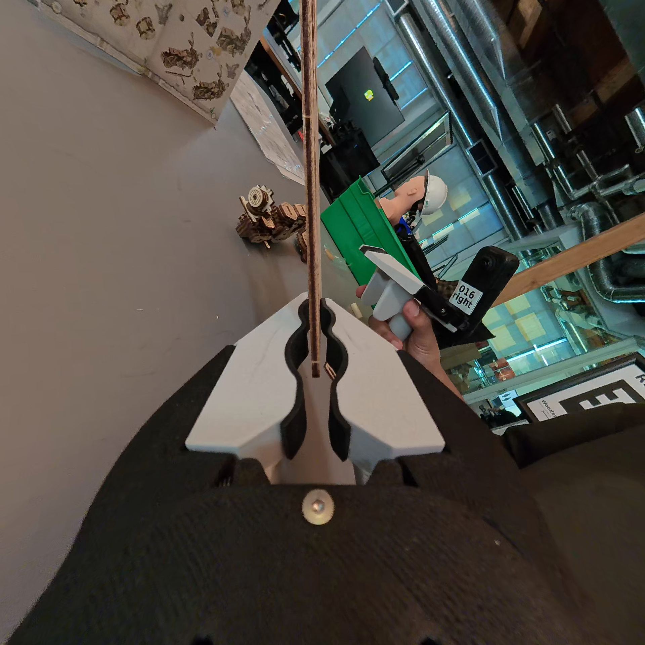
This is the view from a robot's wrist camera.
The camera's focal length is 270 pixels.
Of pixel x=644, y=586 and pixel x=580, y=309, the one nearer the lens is pixel x=644, y=586.
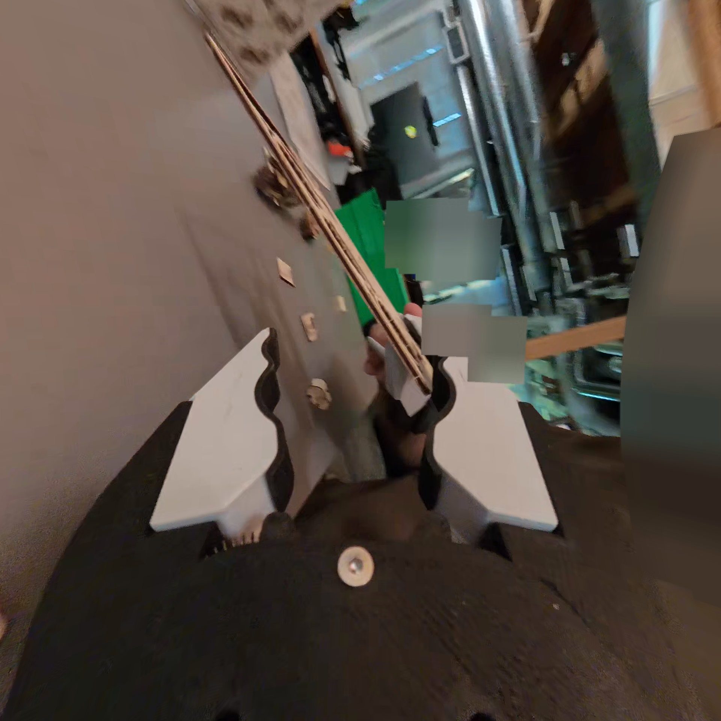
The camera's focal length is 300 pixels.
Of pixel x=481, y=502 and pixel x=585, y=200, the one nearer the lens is pixel x=481, y=502.
